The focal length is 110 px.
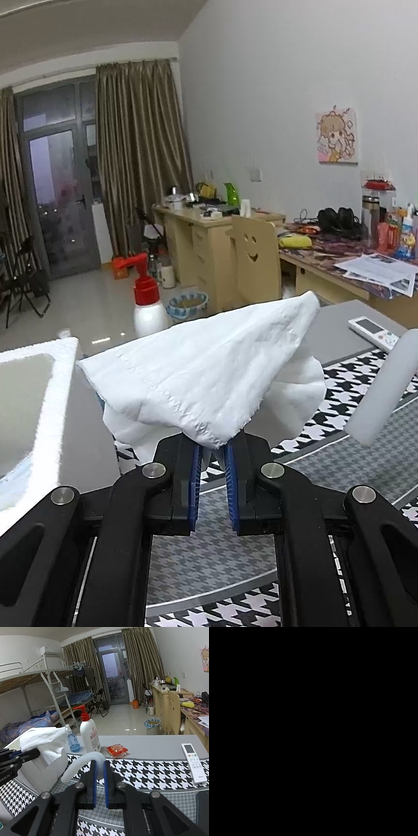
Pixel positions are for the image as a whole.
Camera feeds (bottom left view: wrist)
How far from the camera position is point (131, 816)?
47mm

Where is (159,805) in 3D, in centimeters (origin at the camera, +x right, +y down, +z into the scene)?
(3.6, 4.6, 5.3)

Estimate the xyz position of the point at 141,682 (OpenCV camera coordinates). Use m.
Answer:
(1.217, -1.576, 3.233)

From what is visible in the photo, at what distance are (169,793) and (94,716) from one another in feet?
10.214

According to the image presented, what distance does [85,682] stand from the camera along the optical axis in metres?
3.735

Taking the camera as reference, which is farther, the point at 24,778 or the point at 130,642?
the point at 130,642

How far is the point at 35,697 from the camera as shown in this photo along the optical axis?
8.176ft

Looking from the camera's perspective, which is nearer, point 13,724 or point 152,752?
point 152,752

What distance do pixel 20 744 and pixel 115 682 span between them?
395.9cm

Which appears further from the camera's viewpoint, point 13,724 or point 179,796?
point 13,724

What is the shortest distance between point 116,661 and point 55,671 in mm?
2235

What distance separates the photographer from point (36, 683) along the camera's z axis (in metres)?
2.500

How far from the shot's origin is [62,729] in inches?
6.93

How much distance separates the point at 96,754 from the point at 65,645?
4794 millimetres

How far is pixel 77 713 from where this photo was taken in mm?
3247

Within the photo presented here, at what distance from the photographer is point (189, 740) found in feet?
1.274

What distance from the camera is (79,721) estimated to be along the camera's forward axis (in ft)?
10.119

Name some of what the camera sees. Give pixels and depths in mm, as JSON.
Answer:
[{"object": "small blue spray bottle", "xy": [73, 741], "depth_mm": 469}, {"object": "pump bottle", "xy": [89, 734], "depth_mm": 383}, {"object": "red packet", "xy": [117, 750], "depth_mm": 403}, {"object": "remote control", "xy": [193, 763], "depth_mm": 258}, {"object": "desk", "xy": [153, 741], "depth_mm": 441}, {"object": "white foam strip", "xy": [81, 761], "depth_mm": 136}]
